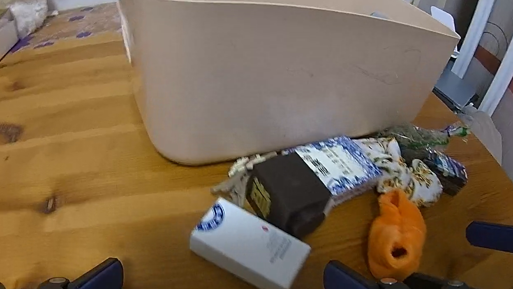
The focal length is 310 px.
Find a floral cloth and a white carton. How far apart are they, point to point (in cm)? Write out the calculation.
Floral cloth: at (421, 186), depth ≈ 19.6 cm
White carton: at (232, 238), depth ≈ 16.3 cm
Offset in the image plane ≈ 14.6 cm
Depth offset = 19.6 - 16.3 = 3.3 cm
Total distance = sqrt(offset in the image plane^2 + depth offset^2) = sqrt(14.6^2 + 3.3^2) = 15.0 cm
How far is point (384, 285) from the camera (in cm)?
9.2
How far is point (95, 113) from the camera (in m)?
0.248
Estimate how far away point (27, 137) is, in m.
0.222
